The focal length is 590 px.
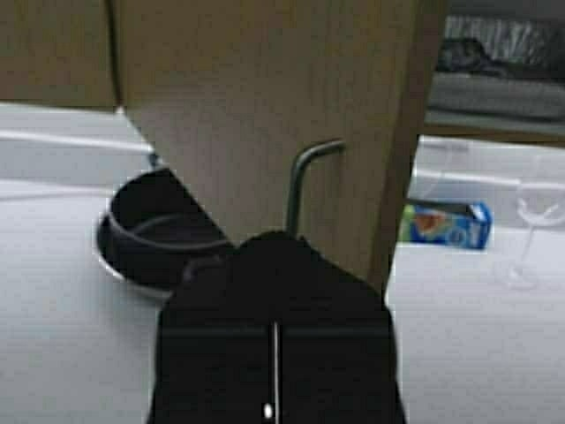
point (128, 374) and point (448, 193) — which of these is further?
point (448, 193)

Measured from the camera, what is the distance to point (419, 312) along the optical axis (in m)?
0.891

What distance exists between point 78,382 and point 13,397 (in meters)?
0.079

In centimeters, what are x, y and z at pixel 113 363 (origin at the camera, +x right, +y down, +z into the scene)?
(-23.3, 17.7, 77.6)

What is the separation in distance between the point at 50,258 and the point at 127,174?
0.779 feet

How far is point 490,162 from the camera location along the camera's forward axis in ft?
3.331

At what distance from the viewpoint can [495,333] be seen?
861 mm

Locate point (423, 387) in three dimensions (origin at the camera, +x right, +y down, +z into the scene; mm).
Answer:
(179, 206, 769)

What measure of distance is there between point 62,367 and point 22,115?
534 mm

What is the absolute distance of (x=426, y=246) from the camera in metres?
1.032

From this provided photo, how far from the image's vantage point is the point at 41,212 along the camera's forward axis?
1065 mm

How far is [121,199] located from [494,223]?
26.12 inches

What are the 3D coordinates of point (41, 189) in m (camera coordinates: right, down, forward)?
(-0.478, -0.081, 1.128)

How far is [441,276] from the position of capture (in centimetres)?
96.7

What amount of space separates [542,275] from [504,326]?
0.545 ft

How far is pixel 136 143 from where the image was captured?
107.2 cm

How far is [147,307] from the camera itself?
868 mm

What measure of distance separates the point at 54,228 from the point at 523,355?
0.795m

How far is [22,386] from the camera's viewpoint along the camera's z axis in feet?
2.446
